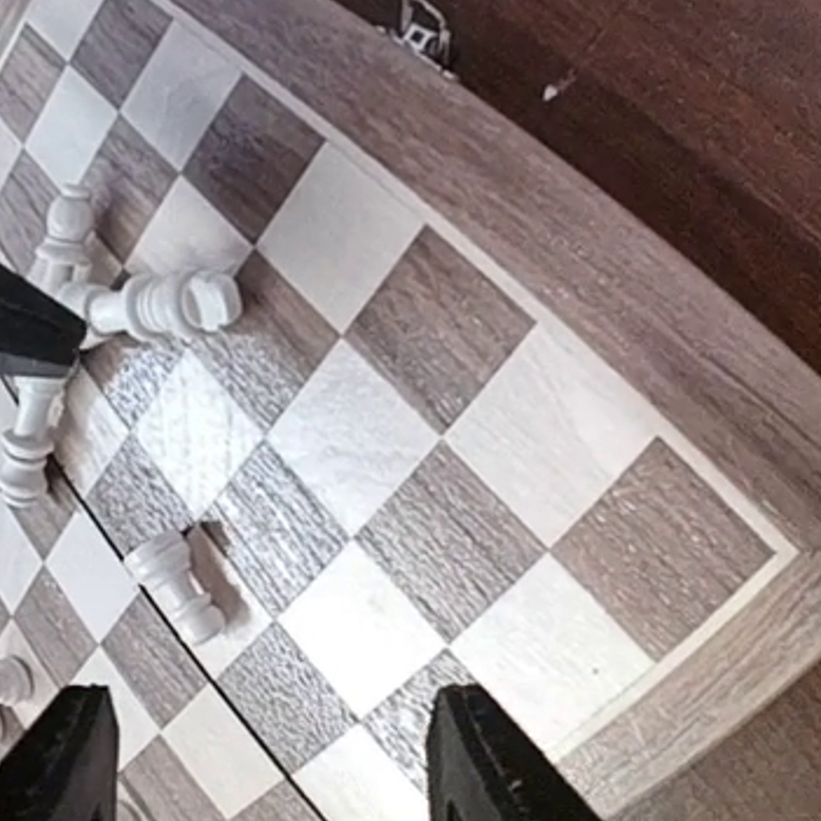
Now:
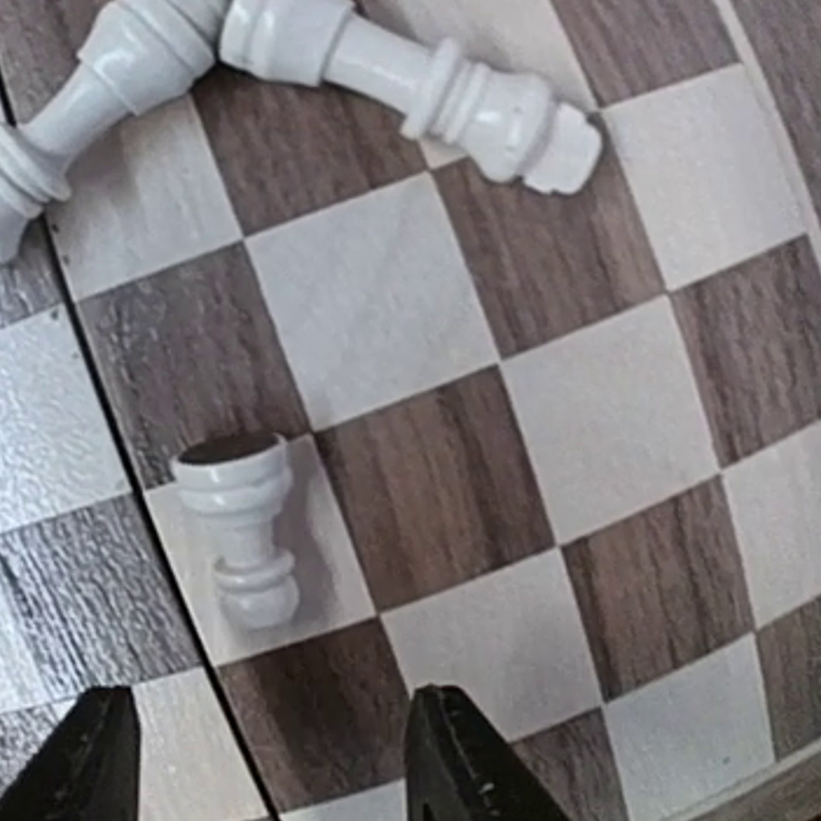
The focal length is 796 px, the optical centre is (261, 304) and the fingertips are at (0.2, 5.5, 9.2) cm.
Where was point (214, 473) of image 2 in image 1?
[135, 555]
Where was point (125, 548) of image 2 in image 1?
[153, 622]
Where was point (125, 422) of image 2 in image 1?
[123, 552]
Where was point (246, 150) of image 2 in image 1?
[113, 382]
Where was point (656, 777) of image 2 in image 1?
[533, 700]
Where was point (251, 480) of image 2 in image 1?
[153, 554]
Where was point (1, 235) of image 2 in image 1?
[31, 483]
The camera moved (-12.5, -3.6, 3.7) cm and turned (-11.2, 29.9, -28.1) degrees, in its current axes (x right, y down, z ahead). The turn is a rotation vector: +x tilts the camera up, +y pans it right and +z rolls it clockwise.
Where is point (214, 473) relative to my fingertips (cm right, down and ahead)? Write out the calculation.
Match in image 1: (135, 555)
Lens distortion: small
Without the rotation = (135, 555) rotated by (11.2, -29.9, 28.1) degrees = (-452, 213)
Disparity in x = -452 - 214 = -666 px
Pixels from centre = -452 - 261 = -713 px
Depth = (focal length * move right - pixels from centre * move ahead) / disparity = (796 * (-12.5) - (-713) * 3.7) / (-666) = (-9950 - (-2638.1)) / (-666) = -7311.9 / (-666) = 11.0 cm
Right of the camera = (x - centre x) * depth / focal length = (214 - 261) * 11.0 / 796 = -0.6 cm
Down from the camera = (y - centre y) * depth / focal length = (473 - 304) * 11.0 / 796 = 2.3 cm
From the fingertips = (right, down, depth) - fingertips = (-0.6, 2.3, 11.0) - (0.2, 5.5, 9.2) = (-0.8, -3.2, 1.8) cm
Between the fingers? no
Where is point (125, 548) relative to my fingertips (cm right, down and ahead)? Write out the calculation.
Match in image 1: (153, 622)
Lens distortion: significant, but it mostly cancels in the depth
Without the rotation = (153, 622) rotated by (11.2, -29.9, 28.1) degrees = (-462, 296)
Disparity in x = -462 - 125 = -587 px
Pixels from centre = -462 - 261 = -723 px
Depth = (focal length * move right - pixels from centre * move ahead) / disparity = (796 * (-12.5) - (-723) * 3.7) / (-587) = (-9950 - (-2675.1)) / (-587) = -7274.9 / (-587) = 12.4 cm
Right of the camera ≈ -2.2 cm
Down from the camera ≈ 4.0 cm
From the fingertips = (right, down, depth) - fingertips = (-2.2, 4.0, 12.4) - (0.2, 5.5, 9.2) = (-2.4, -1.5, 3.2) cm
Between the fingers? no
